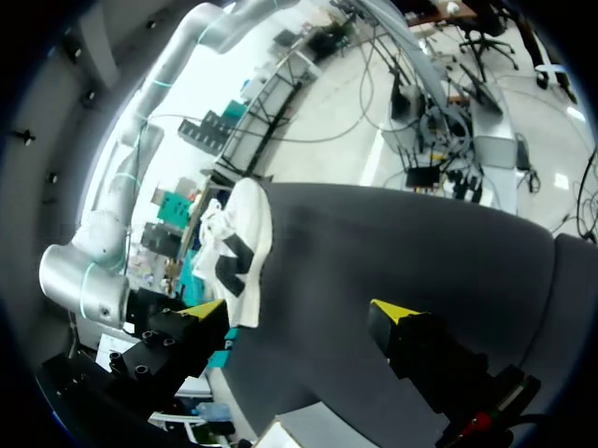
* **depth reading for the spot at pixel column 166, row 216:** 2.37 m
* **the spot at pixel column 207, row 175 z distance from camera:** 2.74 m
* **nearer the camera, the spot at pixel column 231, row 171 or the spot at pixel column 221, row 182:** The spot at pixel column 221, row 182
* **the spot at pixel column 231, row 171 to the spot at pixel column 254, row 119 straight line:** 1.05 m
